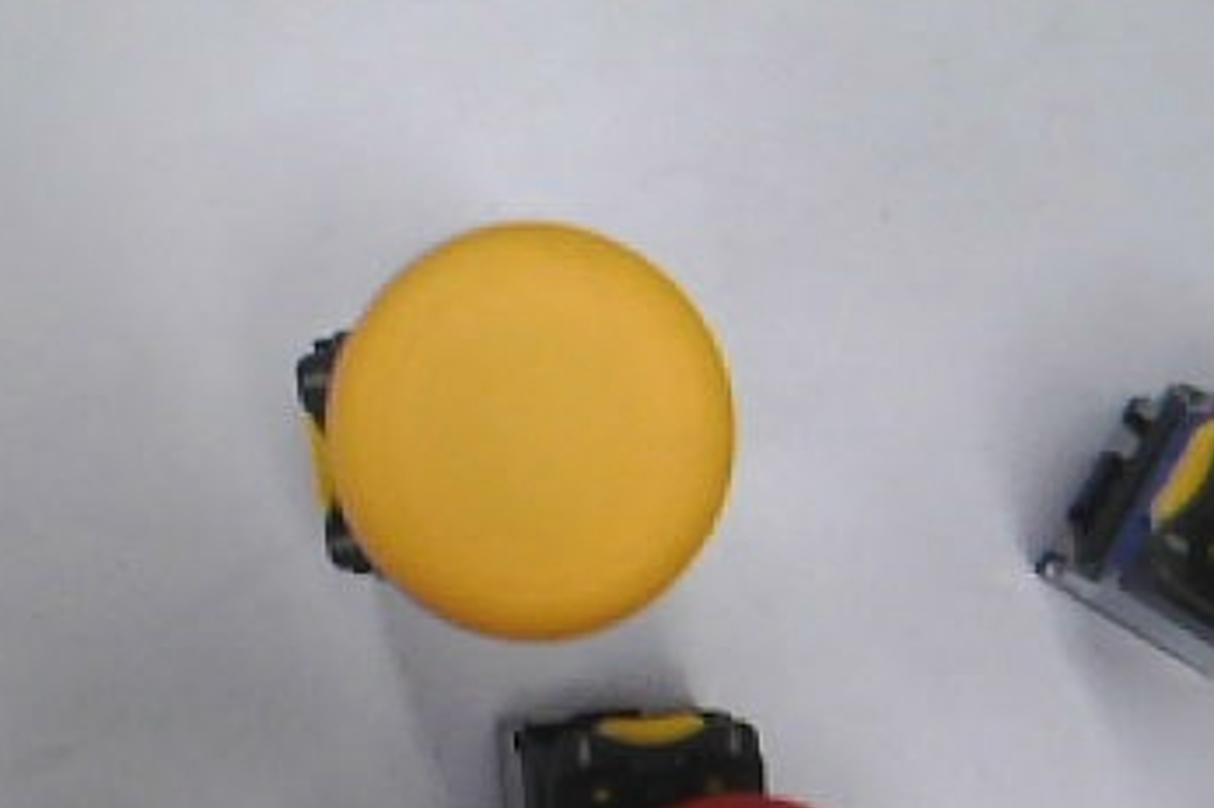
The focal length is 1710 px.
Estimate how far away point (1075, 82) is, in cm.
24.2
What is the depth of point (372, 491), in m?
0.159
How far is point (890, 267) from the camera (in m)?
0.240
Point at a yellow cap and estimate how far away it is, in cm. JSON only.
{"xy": [533, 390], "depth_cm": 15.9}
